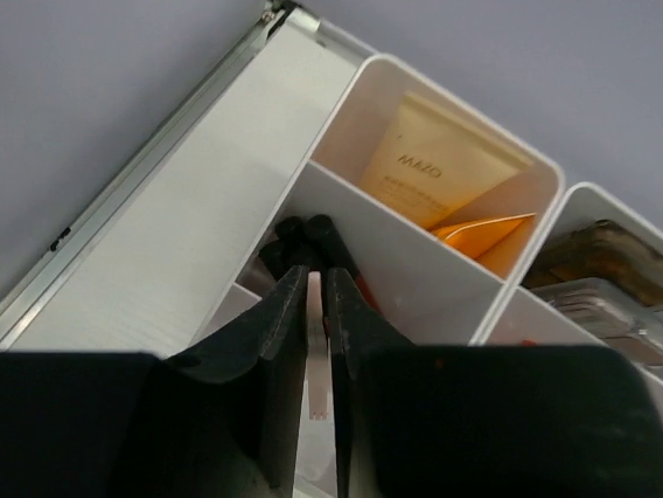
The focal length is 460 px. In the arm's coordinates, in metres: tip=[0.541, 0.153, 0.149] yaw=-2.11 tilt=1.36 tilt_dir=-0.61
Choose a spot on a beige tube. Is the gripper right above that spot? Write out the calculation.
Beige tube: at (432, 164)
Spot straight below the gripper: (253, 347)
Gap right in the image ≈ 0.043 m
Gap up in the image ≈ 0.050 m
Image right, in the arm's axes = (cos(yaw), sin(yaw)) = (cos(-2.11), sin(-2.11)) = (-0.513, -0.858)
Image up, in the arm's axes = (-sin(yaw), cos(yaw)) = (0.858, -0.513)
Move = gap right * image right + gap up * image up = 0.043 * (-0.513, -0.858) + 0.050 * (0.858, -0.513) = (0.021, -0.063) m
New position = tip + move = (0.541, 0.153) + (0.021, -0.063) = (0.562, 0.090) m
Length of the move = sqrt(0.021^2 + (-0.063)^2) = 0.066 m
Lined up (within 0.02 m)? 0.066 >= 0.02, so no
